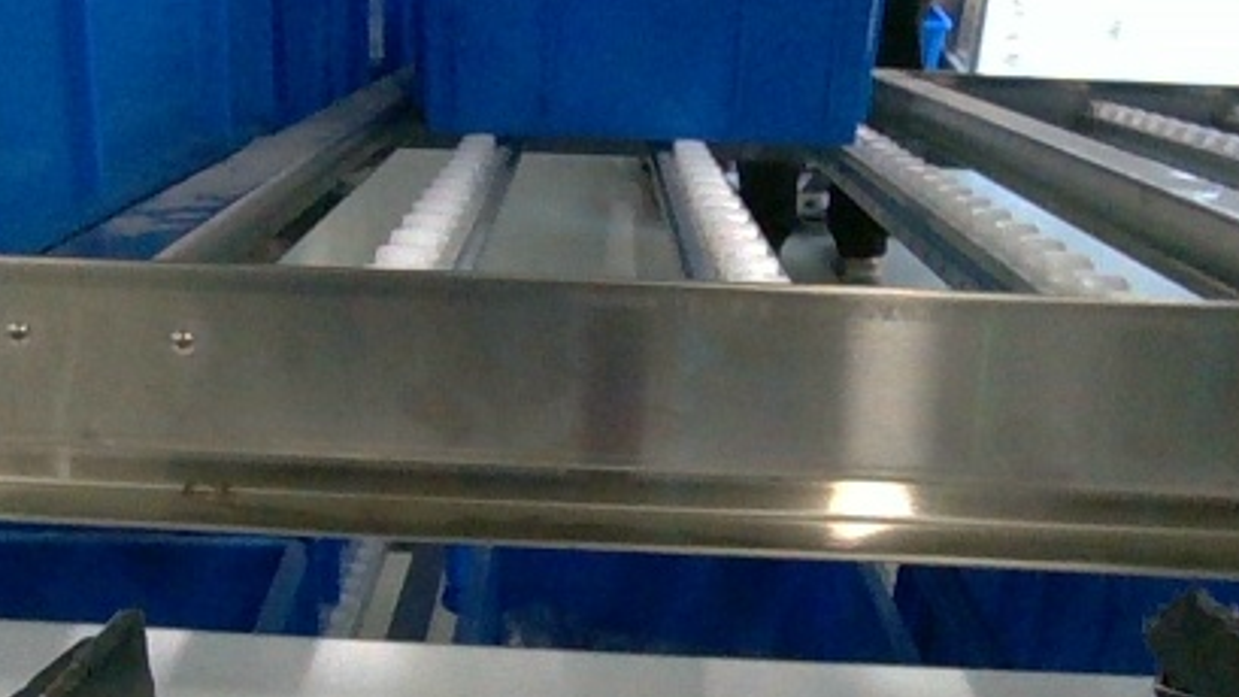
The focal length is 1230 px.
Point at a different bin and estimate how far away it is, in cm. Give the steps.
Location: (558, 31)
Edges: (413, 8), (877, 19)
Size in pixels = √((877 - 413)² + (19 - 8)²) = 464 px
Actual size ≈ 32.7 cm
Depth = focal length × actual size / size in pixels = 1230 × 32.7 / 464 = 86.7 cm
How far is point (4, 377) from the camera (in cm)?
41.8
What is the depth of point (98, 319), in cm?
40.9
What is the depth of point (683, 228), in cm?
67.5
